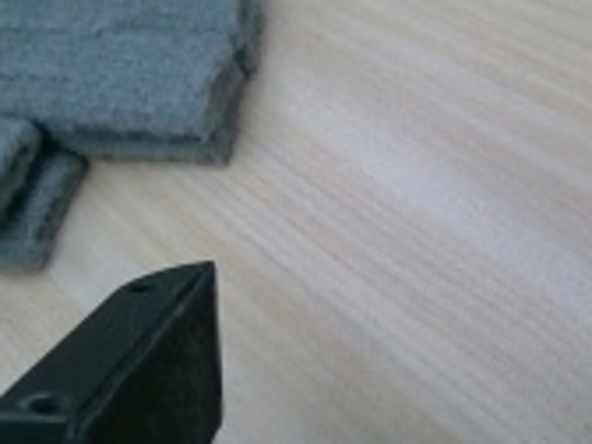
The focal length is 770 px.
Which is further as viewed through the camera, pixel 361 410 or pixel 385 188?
pixel 385 188

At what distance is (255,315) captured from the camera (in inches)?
5.86

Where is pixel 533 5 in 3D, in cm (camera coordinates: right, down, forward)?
(5.5, -5.0, 17.2)

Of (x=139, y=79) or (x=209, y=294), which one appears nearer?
(x=209, y=294)

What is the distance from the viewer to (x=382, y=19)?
0.594 ft

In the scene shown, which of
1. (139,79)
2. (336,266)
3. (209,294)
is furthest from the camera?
(139,79)

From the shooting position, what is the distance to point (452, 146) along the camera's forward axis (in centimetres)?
15.7

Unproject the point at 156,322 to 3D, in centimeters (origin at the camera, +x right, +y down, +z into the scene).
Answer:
(-1.4, 1.0, 8.2)

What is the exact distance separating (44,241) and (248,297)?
0.047 m

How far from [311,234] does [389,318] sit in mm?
25

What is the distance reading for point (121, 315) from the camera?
0.084 meters

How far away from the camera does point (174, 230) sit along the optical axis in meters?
0.164

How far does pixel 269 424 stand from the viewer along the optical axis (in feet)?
0.447

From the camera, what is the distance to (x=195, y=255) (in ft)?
0.523

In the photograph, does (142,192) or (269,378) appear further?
(142,192)

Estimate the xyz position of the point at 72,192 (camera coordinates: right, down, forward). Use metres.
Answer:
(-0.047, -0.006, 0.175)

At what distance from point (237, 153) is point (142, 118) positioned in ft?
0.068

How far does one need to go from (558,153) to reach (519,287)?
0.103 feet

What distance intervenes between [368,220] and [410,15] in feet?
0.185

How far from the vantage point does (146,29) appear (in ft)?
0.598

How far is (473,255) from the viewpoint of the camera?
0.143 metres

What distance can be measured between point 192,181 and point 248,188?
1.3 cm

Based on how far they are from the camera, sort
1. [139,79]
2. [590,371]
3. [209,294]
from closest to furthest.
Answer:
[209,294] < [590,371] < [139,79]
